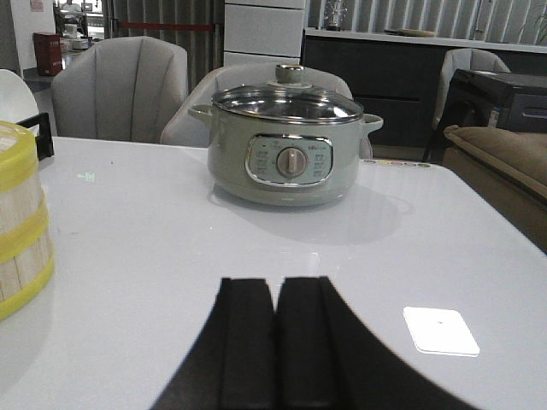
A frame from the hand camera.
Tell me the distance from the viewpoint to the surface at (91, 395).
About 31.0 centimeters from the camera.
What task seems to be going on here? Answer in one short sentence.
The gripper is empty and faces a cooking pot on a table, but the exact task isn't clear.
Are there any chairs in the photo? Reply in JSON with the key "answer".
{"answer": "yes"}
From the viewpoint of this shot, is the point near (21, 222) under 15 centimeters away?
No.
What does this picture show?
A white table with a pale green electric cooking pot with a glass lid on it, a yellow-banded round object at the left edge, dark gripper fingers at the bottom, and grey chairs and a dark counter behind.
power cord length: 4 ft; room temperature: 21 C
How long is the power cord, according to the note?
4 ft
